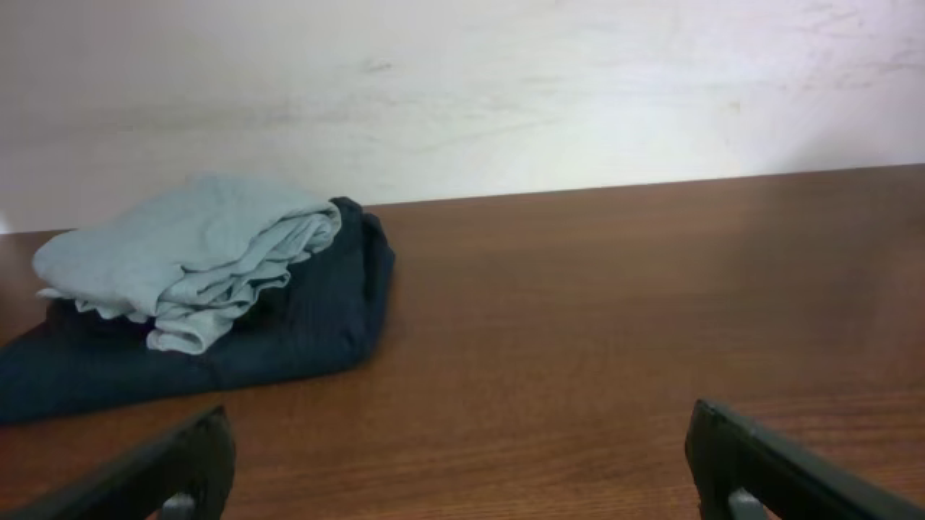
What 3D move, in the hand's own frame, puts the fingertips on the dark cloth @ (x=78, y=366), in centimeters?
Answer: 25.9 to the left, 12.9 down and 17.8 forward
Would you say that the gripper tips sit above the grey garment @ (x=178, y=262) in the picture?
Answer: No.
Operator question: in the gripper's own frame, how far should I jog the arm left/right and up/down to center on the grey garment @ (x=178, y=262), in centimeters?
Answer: 19.8 to the left and 7.1 down
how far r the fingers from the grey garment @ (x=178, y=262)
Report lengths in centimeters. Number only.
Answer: 30.3
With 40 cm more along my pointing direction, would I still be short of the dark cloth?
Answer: No.
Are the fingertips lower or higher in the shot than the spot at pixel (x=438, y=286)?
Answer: Lower.
